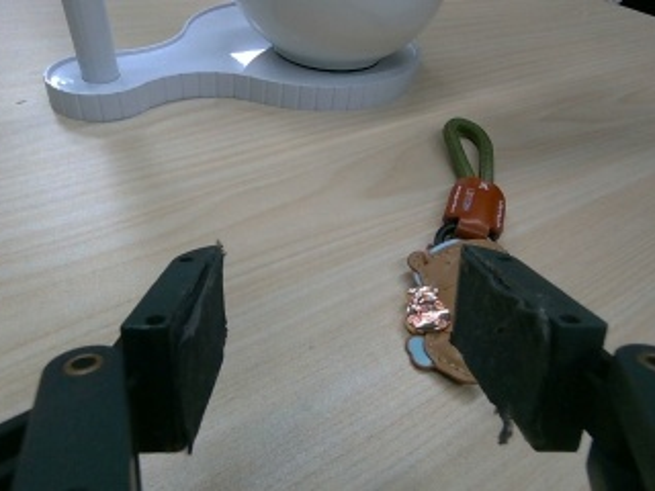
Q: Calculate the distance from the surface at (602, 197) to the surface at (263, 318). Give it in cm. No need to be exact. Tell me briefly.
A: Going straight from the surface at (602, 197) to the surface at (263, 318) covers 19 cm.
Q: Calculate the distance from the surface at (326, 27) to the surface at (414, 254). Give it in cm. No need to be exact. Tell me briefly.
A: Going straight from the surface at (326, 27) to the surface at (414, 254) covers 14 cm.
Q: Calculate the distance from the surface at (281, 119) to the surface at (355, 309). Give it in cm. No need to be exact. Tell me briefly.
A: Going straight from the surface at (281, 119) to the surface at (355, 309) covers 14 cm.
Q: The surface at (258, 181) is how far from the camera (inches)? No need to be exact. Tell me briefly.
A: The depth of the surface at (258, 181) is 8 in.
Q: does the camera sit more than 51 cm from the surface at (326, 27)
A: No
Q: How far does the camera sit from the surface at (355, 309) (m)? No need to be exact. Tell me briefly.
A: Along the camera's viewing axis, the surface at (355, 309) is 0.16 m out.
